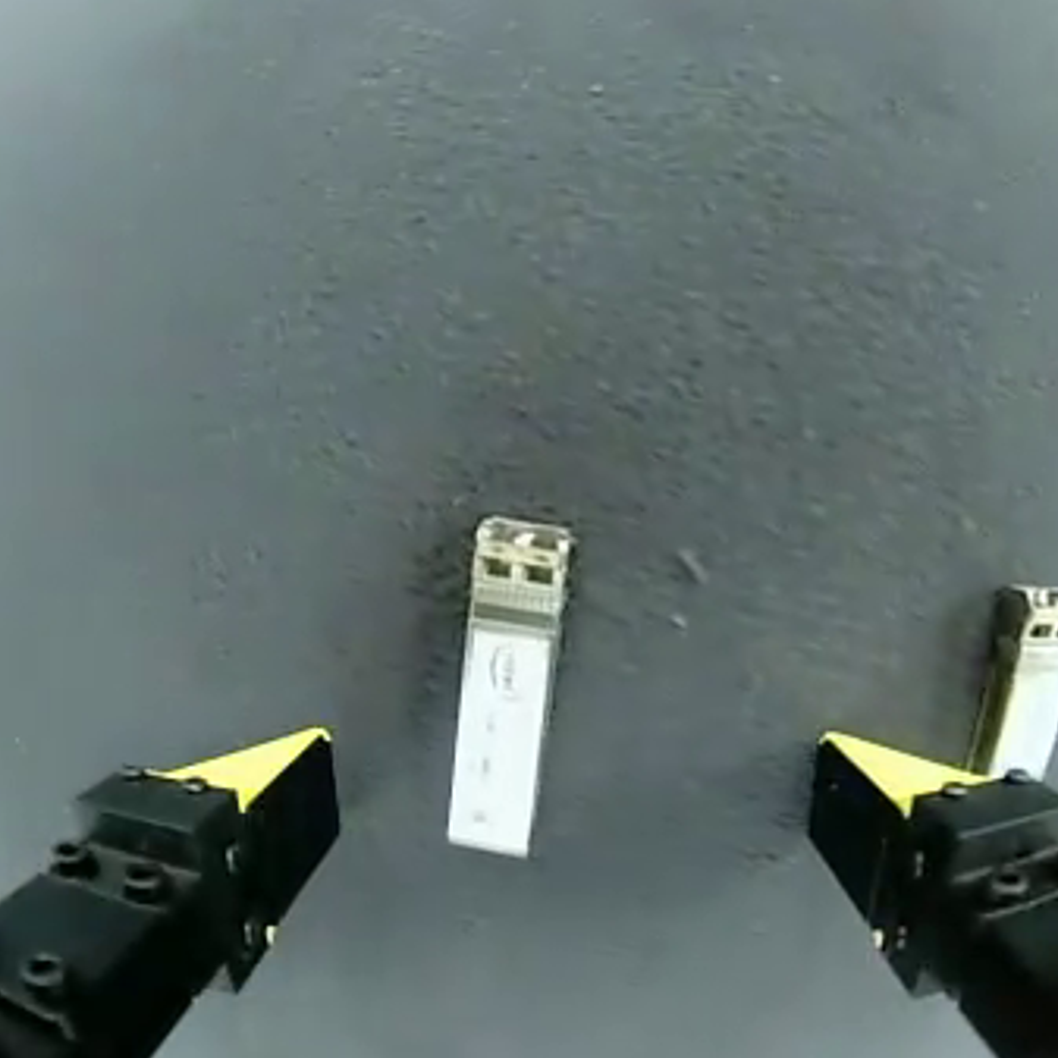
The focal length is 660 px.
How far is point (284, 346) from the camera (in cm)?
10.6
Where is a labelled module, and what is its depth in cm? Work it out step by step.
Pixel: (516, 557)
Edges: (462, 681), (549, 691)
Size in pixels = sqrt((549 - 462)**2 + (691 - 681)**2) = 88 px
Real size ~ 1.4 cm
Distance = focal length * real size / size in pixels = 660 * 1.4 / 88 = 10.5 cm
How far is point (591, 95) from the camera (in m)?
0.103
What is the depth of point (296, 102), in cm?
10.7
